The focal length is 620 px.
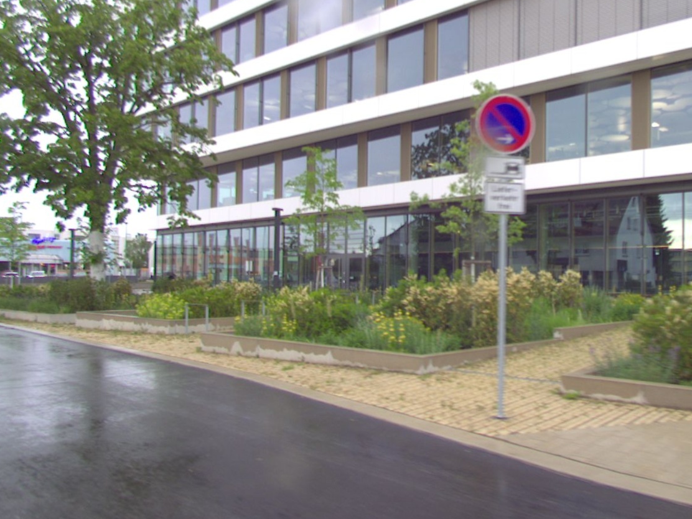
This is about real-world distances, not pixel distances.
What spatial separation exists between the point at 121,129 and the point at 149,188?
338cm

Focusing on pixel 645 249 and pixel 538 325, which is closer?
pixel 538 325

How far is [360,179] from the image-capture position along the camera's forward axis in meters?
35.3

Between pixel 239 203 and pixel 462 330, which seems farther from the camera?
pixel 239 203

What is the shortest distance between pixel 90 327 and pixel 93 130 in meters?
7.35

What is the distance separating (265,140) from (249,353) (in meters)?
28.4

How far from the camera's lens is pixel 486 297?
36.1ft

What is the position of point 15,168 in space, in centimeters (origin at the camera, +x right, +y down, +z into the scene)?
(-1176, -320, 2445)

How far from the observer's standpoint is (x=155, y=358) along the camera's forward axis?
12763 millimetres

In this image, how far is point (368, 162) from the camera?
34.9m

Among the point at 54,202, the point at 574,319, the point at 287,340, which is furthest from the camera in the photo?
the point at 54,202

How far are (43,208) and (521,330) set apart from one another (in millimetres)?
18291

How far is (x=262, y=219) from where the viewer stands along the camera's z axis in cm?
4164

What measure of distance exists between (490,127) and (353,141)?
102ft

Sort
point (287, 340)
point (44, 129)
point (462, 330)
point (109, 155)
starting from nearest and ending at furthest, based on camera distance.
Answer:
1. point (462, 330)
2. point (287, 340)
3. point (109, 155)
4. point (44, 129)

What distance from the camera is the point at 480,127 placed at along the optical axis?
20.3 feet

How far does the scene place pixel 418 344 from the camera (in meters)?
9.92

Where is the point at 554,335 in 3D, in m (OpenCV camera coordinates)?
(4.31, 1.53, 12.42)

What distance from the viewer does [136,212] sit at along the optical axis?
26970 millimetres

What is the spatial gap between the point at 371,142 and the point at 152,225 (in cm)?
2465

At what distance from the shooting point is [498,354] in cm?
1006

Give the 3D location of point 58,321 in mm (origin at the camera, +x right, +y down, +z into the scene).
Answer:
(-9831, 2103, 23302)

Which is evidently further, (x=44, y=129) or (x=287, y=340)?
(x=44, y=129)
